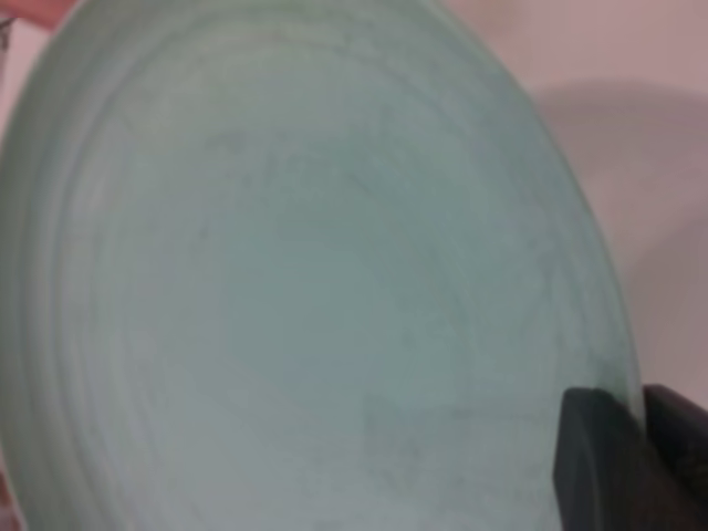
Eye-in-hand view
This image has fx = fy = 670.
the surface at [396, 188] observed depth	0.161 meters
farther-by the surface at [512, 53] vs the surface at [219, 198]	0.096 meters
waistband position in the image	not visible
